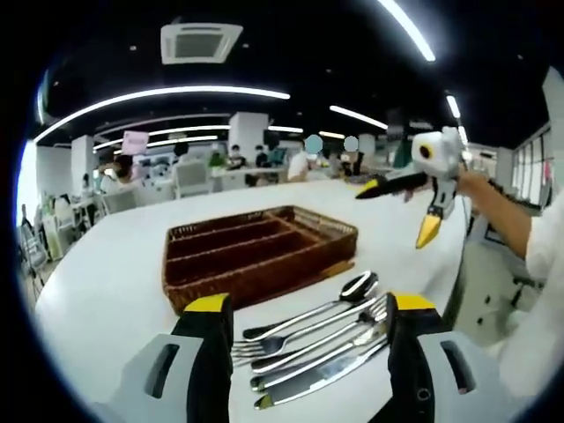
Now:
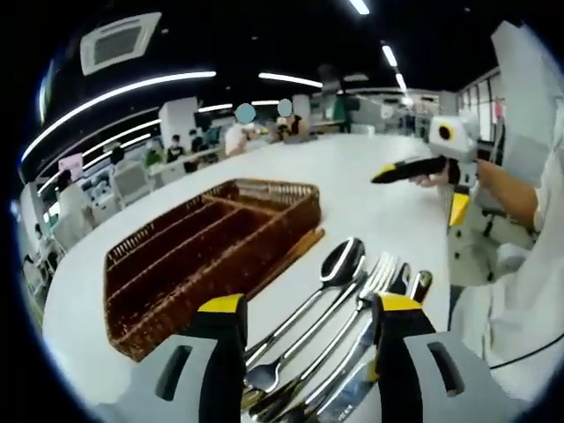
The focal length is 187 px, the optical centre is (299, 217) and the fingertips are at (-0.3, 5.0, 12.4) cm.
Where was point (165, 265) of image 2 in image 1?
[220, 254]
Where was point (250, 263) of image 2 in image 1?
[290, 271]
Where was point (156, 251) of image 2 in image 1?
[214, 242]
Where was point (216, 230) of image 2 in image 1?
[269, 242]
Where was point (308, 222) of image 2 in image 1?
[344, 254]
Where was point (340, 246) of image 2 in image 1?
[362, 275]
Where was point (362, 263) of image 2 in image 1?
[372, 290]
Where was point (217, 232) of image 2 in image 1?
[269, 243]
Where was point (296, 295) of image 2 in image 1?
[317, 299]
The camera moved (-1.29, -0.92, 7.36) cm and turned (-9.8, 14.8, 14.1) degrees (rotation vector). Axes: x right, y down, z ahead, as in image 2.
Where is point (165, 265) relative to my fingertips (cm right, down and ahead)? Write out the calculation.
In image 1: (220, 254)
Lens distortion: too large to triangulate
Depth: about 18.3 cm
Right of the camera: about -16.7 cm
Down from the camera: about 6.0 cm
Offset = (right, down, depth) - fingertips = (-16.7, 6.0, 18.3) - (-0.3, 5.0, 12.4) = (-16.4, 1.0, 5.9) cm
Between the fingers? no
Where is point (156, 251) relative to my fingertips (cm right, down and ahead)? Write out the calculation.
In image 1: (214, 242)
Lens distortion: too large to triangulate
Depth: about 23.6 cm
Right of the camera: about -23.4 cm
Down from the camera: about 5.6 cm
Offset = (right, down, depth) - fingertips = (-23.4, 5.6, 23.6) - (-0.3, 5.0, 12.4) = (-23.1, 0.6, 11.2) cm
Between the fingers? no
